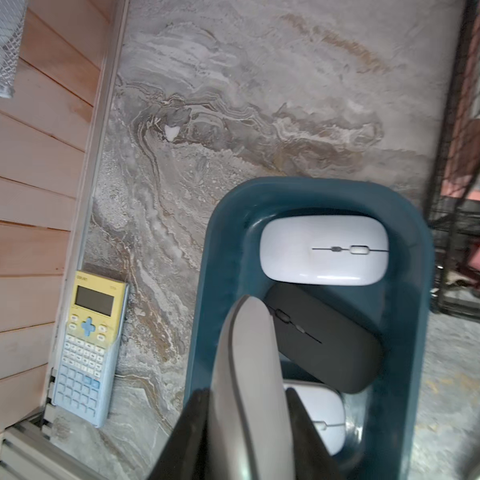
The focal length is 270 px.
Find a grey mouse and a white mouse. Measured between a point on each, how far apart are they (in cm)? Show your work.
Grey mouse: at (331, 347), depth ≈ 22.7 cm
White mouse: at (318, 249), depth ≈ 23.0 cm
Difference in the image plane ≈ 7.8 cm
Depth difference = 23.0 − 22.7 = 0.3 cm
Straight-line distance = √(difference in the image plane² + depth difference²) = √(7.8² + 0.3²) = 7.8 cm
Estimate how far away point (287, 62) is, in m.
0.27
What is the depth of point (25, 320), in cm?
38.2
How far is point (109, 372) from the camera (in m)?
0.31
